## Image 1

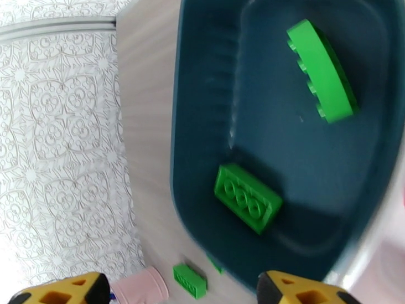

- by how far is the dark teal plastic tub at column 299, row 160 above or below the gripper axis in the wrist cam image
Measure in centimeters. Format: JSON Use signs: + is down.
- {"down_cm": -1.3}
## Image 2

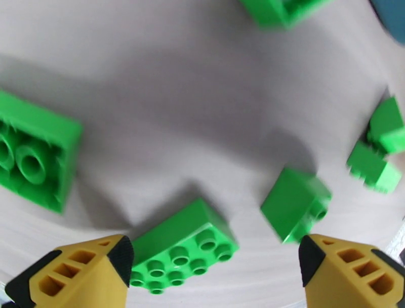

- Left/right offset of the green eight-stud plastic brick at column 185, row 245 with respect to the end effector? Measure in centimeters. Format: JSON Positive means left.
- {"left_cm": 1.3}
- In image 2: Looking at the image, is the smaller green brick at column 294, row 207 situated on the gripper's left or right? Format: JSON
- {"answer": "right"}
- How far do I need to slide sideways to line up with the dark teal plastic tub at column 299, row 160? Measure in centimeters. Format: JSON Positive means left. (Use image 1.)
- {"left_cm": -8.8}
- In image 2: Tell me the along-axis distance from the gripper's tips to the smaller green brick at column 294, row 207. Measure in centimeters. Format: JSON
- {"answer_cm": 1.8}
